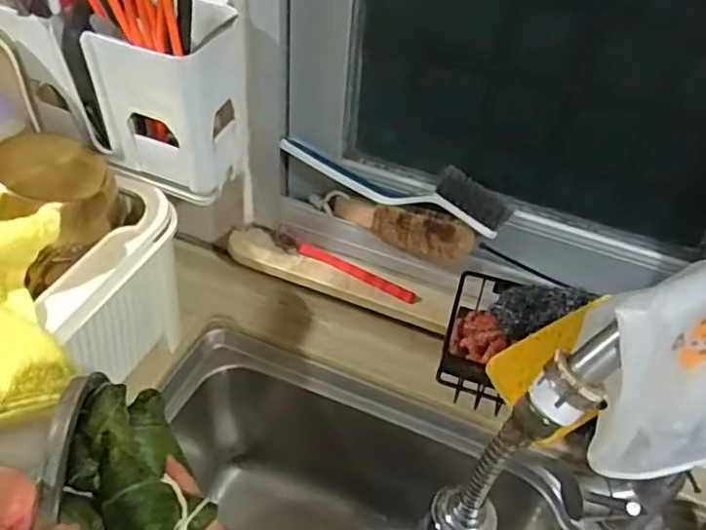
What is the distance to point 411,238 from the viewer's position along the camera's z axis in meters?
0.622

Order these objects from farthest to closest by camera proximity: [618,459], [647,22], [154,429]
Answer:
[647,22] → [154,429] → [618,459]

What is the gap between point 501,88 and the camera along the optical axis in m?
0.587

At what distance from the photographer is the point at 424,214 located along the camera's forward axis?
63.5 centimetres

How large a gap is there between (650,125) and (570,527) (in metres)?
0.400

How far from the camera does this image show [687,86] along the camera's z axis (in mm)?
521

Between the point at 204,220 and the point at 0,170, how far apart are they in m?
0.264

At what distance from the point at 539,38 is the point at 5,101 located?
48.3 cm

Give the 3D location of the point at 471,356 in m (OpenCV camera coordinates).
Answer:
(0.091, 0.070, 0.475)

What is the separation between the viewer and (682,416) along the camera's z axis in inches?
13.61

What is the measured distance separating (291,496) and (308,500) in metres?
0.024

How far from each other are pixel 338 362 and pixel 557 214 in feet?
0.967

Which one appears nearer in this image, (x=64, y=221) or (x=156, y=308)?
(x=64, y=221)

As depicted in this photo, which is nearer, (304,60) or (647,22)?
(647,22)

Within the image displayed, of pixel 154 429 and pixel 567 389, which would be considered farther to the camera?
pixel 154 429

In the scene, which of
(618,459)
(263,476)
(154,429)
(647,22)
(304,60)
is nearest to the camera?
(618,459)

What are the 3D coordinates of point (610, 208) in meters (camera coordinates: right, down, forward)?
(0.252, -0.055, 0.602)

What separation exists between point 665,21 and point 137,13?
414 mm

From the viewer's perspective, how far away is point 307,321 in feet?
2.392

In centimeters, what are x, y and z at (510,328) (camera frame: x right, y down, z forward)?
(12.3, 5.0, 48.1)

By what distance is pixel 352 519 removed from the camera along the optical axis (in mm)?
822

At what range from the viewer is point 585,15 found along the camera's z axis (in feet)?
1.722

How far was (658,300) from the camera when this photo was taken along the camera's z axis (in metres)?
0.303
